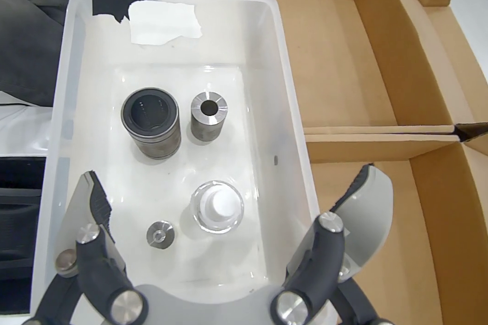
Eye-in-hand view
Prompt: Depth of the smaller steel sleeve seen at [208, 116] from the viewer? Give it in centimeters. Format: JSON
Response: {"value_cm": 22}

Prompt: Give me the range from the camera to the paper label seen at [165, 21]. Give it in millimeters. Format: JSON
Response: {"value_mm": 230}

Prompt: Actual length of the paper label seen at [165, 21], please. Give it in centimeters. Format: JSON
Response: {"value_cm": 7}

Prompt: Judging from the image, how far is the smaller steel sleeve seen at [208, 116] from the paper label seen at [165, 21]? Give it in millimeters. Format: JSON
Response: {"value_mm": 113}

